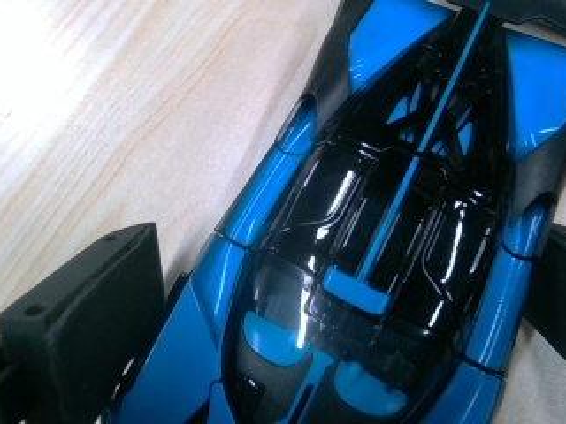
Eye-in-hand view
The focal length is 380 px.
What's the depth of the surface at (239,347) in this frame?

Its depth is about 0.066 m.

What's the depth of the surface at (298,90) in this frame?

Its depth is about 0.121 m.

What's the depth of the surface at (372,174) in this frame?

Its depth is about 0.067 m.

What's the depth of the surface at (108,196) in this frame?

Its depth is about 0.112 m.

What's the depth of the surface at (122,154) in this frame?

Its depth is about 0.117 m.

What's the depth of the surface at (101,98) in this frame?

Its depth is about 0.125 m.

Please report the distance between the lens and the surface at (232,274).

Looks like 0.073 m.

